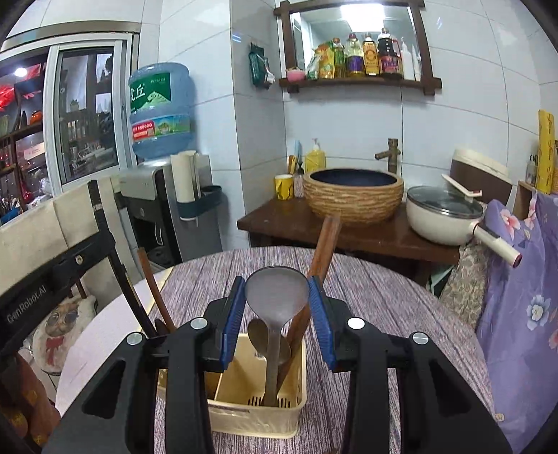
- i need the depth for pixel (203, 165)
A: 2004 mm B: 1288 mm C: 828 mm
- C: 828 mm
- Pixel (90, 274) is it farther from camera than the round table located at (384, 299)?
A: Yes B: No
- A: Yes
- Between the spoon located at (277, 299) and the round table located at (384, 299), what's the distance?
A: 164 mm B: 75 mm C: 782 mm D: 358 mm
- D: 358 mm
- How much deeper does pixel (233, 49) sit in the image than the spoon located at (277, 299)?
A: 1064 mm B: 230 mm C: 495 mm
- C: 495 mm
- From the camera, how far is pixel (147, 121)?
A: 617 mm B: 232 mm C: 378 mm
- A: 617 mm
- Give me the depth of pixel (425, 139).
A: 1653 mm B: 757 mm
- B: 757 mm
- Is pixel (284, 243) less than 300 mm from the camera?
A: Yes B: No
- B: No
